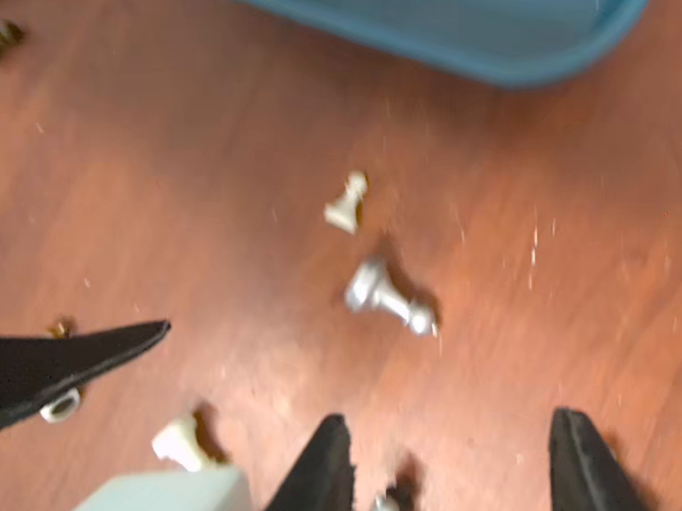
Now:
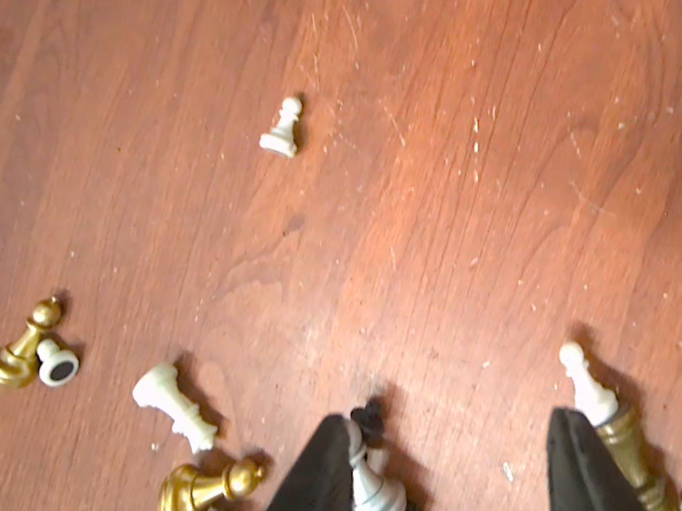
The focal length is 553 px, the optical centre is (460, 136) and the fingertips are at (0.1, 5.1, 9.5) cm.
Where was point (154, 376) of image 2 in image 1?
[176, 427]
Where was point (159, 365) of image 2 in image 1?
[175, 413]
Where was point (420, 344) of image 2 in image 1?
[458, 430]
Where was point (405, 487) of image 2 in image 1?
out of view
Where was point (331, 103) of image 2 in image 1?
[395, 187]
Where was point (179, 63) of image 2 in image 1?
[238, 113]
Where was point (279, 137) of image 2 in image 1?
[342, 210]
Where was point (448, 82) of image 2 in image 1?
[514, 192]
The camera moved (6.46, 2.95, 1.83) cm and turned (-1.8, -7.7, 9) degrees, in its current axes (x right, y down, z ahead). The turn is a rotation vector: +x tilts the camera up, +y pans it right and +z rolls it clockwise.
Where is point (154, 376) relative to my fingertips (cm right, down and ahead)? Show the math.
Same point in image 1: (176, 427)
Lens distortion: small
Without the rotation = (176, 427) rotated by (1.8, 7.7, -9) degrees = (311, 423)
Disparity in x = 311 - 154 = 157 px
Pixels from centre = 311 - 460 = -149 px
Depth = (focal length · move right - pixels from centre · move ahead) / disparity = (553 · 6.46 - (-149) · 1.83) / 157 = (3572.38 - (-272.67)) / 157 = 3845.05 / 157 = 24.5 cm
Right of the camera ≈ -13.5 cm
Down from the camera ≈ 9.9 cm
Offset = (right, down, depth) - fingertips = (-13.5, 9.9, 24.5) - (0.1, 5.1, 9.5) = (-13.6, 4.8, 15.0) cm
Would closing now pinch that exact spot? no
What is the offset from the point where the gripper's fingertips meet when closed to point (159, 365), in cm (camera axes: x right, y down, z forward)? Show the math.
Same point in image 1: (175, 413)
Lens distortion: small
Without the rotation = (175, 413) rotated by (1.8, 7.7, -9) degrees = (308, 411)
Disparity in x = 308 - 159 = 149 px
Pixels from centre = 308 - 460 = -152 px
Depth = (focal length · move right - pixels from centre · move ahead) / disparity = (553 · 6.46 - (-152) · 1.83) / 149 = (3572.38 - (-278.16)) / 149 = 3850.54 / 149 = 25.8 cm
Right of the camera ≈ -14.0 cm
Down from the camera ≈ 10.0 cm
Offset = (right, down, depth) - fingertips = (-14.0, 10.0, 25.8) - (0.1, 5.1, 9.5) = (-14.1, 4.9, 16.3) cm
Would closing now pinch that exact spot? no
